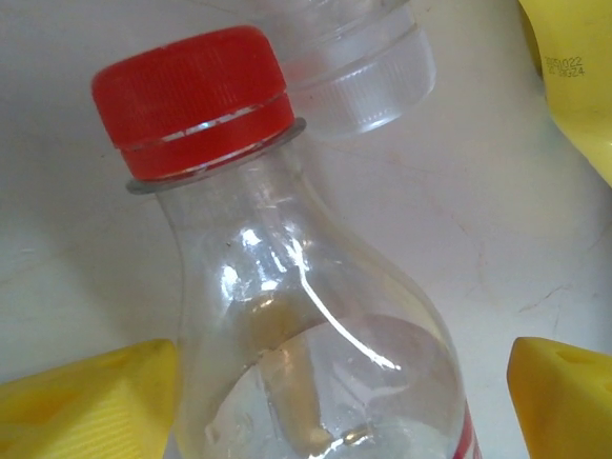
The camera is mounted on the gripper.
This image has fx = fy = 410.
Input: Printed on a clear overhead transparency and flipped over, which side of the red cap at (x=197, y=100) would the yellow bottle at (x=599, y=8) show up on, right or left?
Output: left
Input: If the yellow bottle at (x=599, y=8) were shoved sideways into the red cap at (x=197, y=100), which side of the yellow bottle at (x=599, y=8) would take the hit, left or right, as the camera sees it?
Output: left
Input: Suppose a laser rangefinder on the camera measures both. Which reflection returns later, the yellow bottle at (x=599, y=8) or the red cap at (x=197, y=100)?
Output: the yellow bottle
